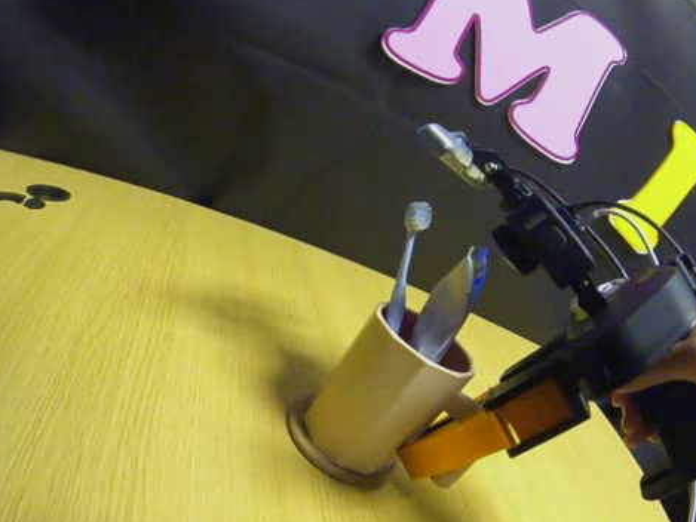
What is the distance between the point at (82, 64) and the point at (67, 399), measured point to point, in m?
0.487 meters
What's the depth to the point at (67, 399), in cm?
22.0 centimeters
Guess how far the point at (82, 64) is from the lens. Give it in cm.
48.5 centimeters
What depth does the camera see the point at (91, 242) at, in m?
0.410 meters
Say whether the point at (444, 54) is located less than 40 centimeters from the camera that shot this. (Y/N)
N
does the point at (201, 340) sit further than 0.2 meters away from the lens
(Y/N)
Y
